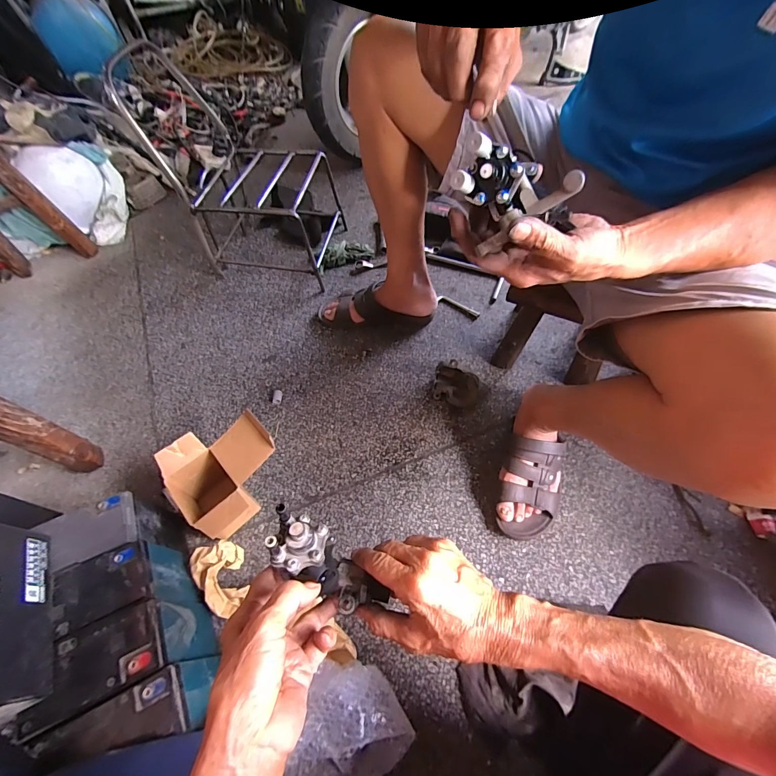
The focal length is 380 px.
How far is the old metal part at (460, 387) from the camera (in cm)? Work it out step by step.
Endpoints: (455, 360), (455, 408)
True size: about 9.5 cm
Size in the image = 408 - 360 = 48 px
Distance from the camera = focal length * true size / size in the image = 380 * 9.5 / 48 = 75.2 cm
